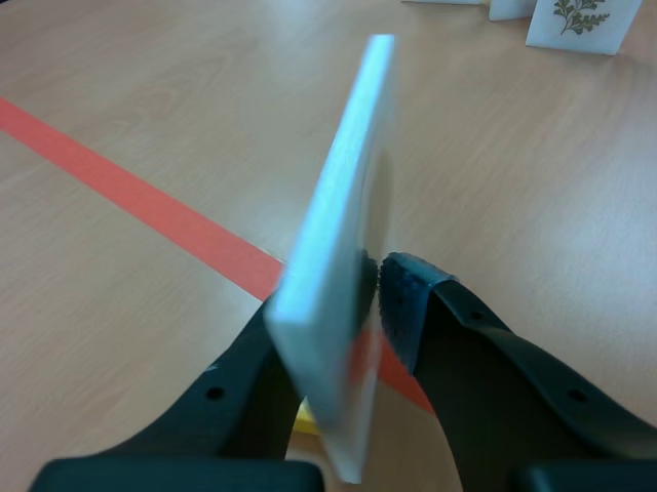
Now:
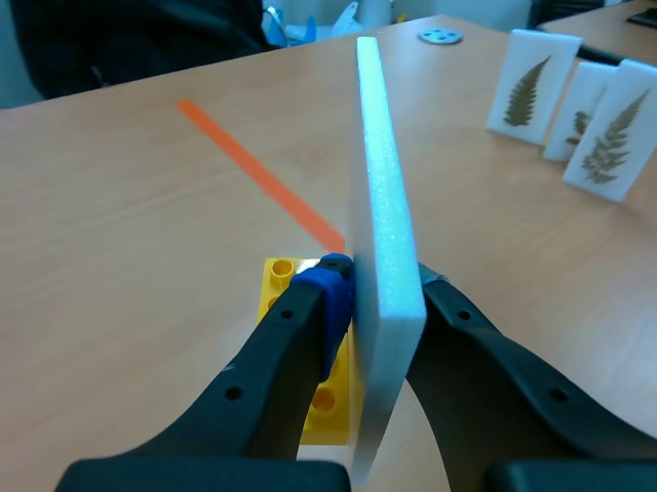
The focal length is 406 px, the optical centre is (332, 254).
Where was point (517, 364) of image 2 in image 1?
on the gripper
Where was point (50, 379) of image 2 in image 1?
out of view
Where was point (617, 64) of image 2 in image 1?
out of view
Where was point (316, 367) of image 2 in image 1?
on the gripper
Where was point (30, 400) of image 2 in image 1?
out of view
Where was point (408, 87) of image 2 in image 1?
out of view
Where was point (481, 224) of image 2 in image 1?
[436, 143]
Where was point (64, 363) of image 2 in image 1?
out of view
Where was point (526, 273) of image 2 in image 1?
[525, 204]
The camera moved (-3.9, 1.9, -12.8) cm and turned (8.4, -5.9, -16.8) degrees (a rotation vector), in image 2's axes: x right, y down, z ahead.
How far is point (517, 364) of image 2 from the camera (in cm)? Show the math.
Match in image 1: it moves with the camera, so can't triangulate
Depth by eye ≈ 6.9 cm
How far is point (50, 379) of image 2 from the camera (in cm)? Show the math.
Match in image 1: out of view, so can't triangulate
Depth by eye ≈ 23.9 cm
